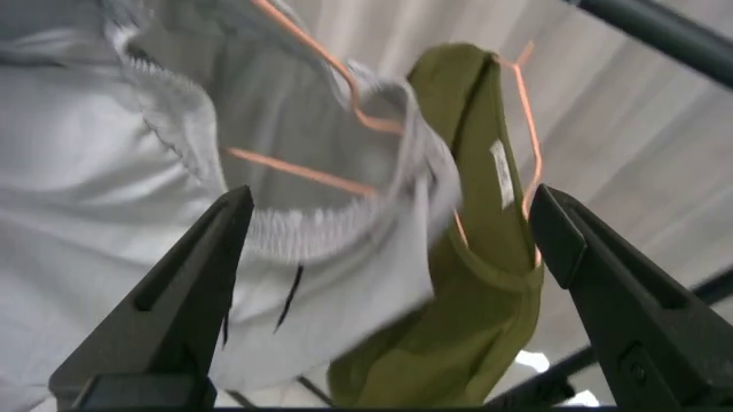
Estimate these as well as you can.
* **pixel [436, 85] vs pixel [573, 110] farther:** pixel [573, 110]
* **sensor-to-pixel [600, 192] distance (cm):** 88.1
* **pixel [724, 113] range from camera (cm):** 69.2
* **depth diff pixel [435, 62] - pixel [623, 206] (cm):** -40.7
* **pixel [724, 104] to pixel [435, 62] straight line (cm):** 63.8
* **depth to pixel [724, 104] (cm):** 68.6
